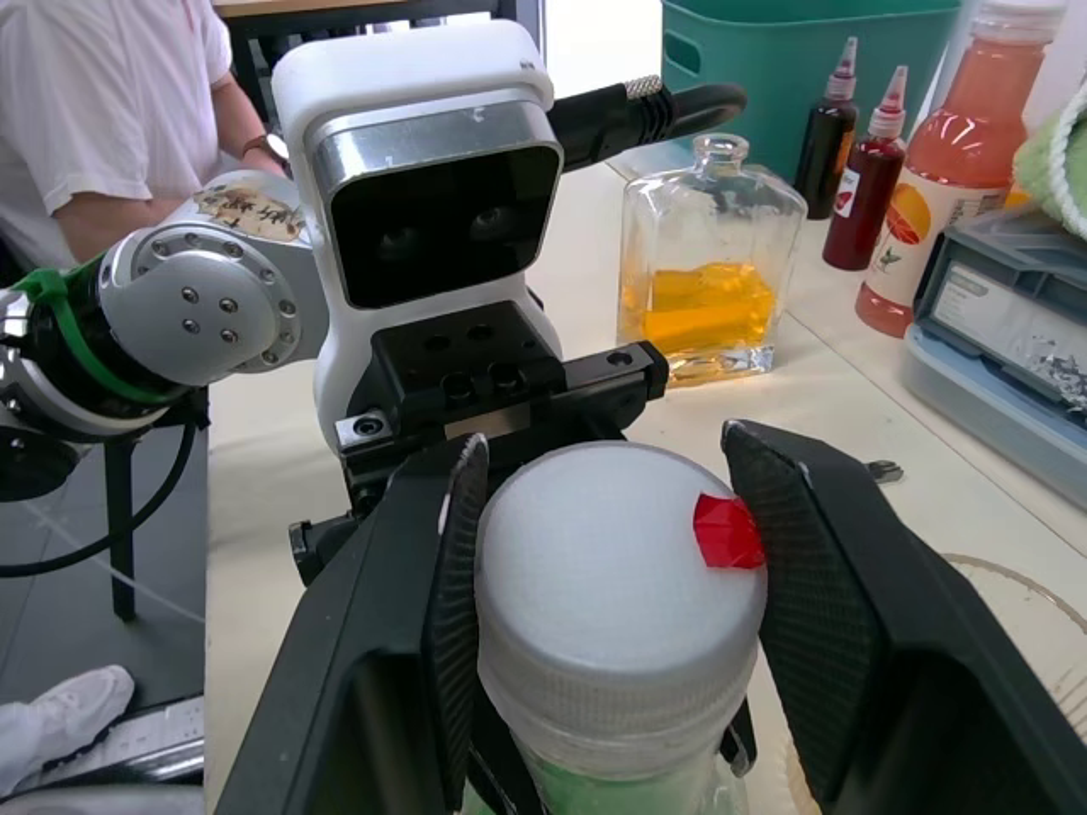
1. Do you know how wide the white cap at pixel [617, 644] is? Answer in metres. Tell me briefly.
0.035m, roughly.
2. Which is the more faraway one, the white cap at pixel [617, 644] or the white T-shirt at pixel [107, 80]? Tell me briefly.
The white T-shirt is further away.
